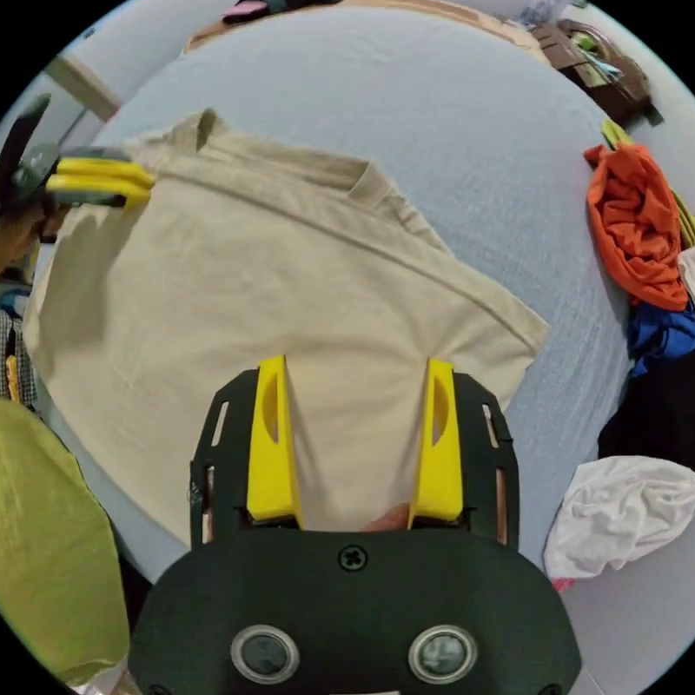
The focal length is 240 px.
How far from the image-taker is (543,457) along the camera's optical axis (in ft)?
0.71

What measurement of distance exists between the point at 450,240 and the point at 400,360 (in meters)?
0.13

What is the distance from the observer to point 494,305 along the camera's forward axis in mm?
211

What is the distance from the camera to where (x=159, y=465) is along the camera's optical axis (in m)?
0.22

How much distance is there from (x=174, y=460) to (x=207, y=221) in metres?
0.27

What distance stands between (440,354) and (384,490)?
150mm

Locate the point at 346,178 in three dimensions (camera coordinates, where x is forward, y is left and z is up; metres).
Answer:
(0.219, 0.003, 0.175)

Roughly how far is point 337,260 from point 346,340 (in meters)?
0.07

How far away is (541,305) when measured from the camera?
8.64 inches

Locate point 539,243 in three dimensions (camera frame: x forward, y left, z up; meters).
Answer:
(0.220, -0.224, 0.131)

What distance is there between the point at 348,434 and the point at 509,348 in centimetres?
18.5

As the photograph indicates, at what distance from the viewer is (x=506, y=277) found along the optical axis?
22.1 centimetres

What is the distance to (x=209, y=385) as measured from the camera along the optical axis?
22.4 cm

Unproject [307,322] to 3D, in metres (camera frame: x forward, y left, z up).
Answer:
(0.220, 0.036, 0.023)

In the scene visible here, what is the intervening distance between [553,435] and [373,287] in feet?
0.92

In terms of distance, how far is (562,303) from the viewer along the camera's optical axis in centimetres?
21.9

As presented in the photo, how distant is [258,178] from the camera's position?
0.23 metres

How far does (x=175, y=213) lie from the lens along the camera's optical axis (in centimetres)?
22.7
